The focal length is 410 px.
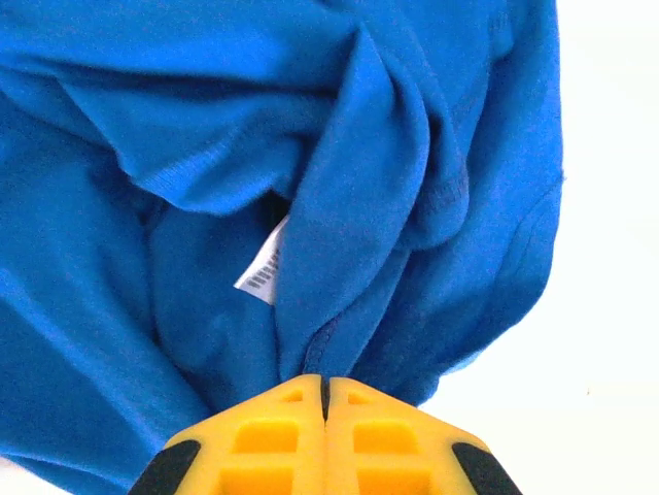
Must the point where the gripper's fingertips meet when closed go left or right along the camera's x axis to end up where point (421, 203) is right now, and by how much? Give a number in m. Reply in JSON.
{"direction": "right", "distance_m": 0.034}

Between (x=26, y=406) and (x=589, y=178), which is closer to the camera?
(x=26, y=406)

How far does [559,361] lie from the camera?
185mm

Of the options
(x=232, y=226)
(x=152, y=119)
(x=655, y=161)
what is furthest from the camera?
(x=655, y=161)

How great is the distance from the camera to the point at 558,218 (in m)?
0.18

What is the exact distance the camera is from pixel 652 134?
0.672ft

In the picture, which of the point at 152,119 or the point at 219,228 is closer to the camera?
the point at 152,119

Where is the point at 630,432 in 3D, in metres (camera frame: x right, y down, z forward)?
(0.142, 0.084, 0.185)

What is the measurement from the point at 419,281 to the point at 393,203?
41mm

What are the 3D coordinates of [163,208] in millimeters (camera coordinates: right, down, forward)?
(-60, -16, 151)

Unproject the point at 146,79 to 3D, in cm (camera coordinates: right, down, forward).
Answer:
(-5.5, -5.3, 12.5)

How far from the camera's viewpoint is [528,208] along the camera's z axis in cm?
17.7

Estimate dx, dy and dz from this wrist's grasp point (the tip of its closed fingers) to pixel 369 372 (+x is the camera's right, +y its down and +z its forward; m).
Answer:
(0.016, 0.010, 0.055)

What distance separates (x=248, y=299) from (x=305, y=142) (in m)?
0.06

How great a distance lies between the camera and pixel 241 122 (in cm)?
12.5

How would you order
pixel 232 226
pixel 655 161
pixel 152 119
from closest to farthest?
pixel 152 119 < pixel 232 226 < pixel 655 161

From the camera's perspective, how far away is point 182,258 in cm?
14.8

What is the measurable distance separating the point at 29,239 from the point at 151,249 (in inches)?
1.49

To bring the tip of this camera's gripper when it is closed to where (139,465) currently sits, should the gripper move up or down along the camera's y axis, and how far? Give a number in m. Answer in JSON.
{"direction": "down", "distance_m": 0.043}

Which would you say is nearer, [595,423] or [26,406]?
[26,406]

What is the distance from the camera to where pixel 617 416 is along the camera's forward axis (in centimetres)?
18.5

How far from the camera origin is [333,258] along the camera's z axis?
5.09 inches

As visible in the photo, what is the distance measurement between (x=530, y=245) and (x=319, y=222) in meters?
0.10

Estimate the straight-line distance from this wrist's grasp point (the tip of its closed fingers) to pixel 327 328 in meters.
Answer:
0.04

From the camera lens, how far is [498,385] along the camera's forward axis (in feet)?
0.59

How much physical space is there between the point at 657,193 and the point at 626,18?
0.09 meters

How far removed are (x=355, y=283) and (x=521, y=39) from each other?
5.47 inches
